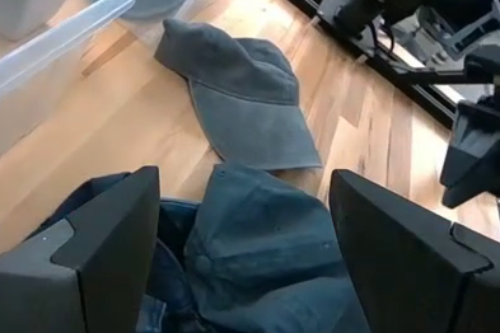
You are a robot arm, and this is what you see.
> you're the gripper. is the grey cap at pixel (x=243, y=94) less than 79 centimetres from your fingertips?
yes
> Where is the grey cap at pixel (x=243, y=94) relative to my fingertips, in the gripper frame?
1.9 centimetres right / 7.1 centimetres down / 32.6 centimetres forward
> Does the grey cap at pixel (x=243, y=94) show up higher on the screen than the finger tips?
yes
